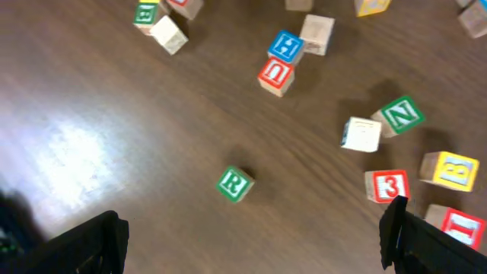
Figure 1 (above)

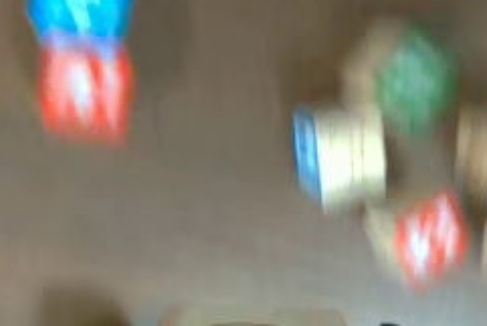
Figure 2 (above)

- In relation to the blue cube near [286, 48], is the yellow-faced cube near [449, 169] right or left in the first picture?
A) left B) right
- B
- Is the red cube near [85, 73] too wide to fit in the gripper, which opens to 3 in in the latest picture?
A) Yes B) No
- B
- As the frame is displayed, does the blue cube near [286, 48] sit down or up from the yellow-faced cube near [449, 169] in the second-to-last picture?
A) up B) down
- A
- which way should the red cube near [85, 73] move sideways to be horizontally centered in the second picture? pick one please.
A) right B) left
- A
